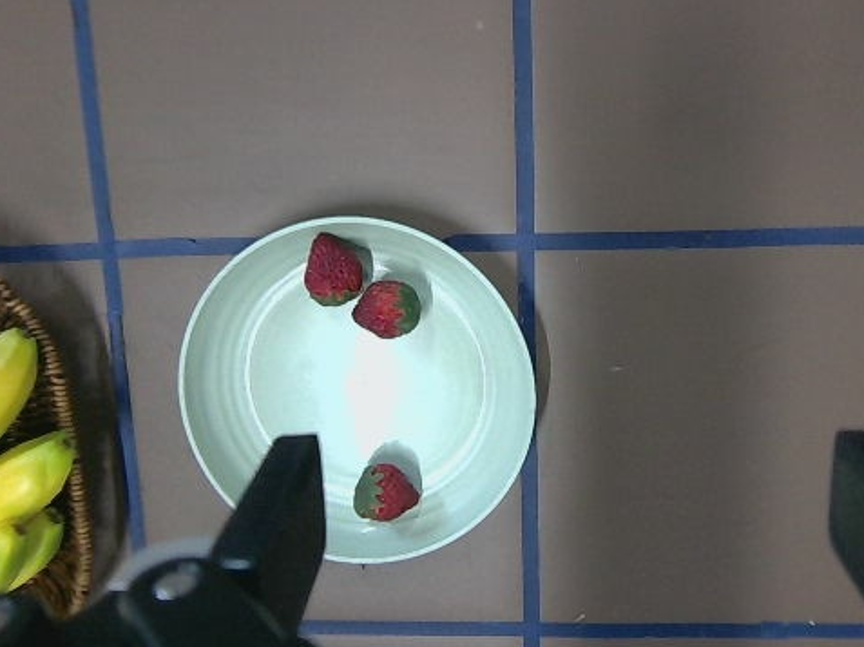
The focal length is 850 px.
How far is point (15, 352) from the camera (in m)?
0.440
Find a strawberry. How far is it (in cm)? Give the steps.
Pixel: (332, 280)
Opposite edges: (329, 306), (340, 239)
Span in the image = √((340 - 329)² + (306 - 239)²) = 68 px
Physical span ≈ 3.6 cm
Depth = focal length × physical span / span in the image = 850 × 3.6 / 68 = 45.0 cm
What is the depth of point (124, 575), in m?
0.520
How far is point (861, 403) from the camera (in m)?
0.477
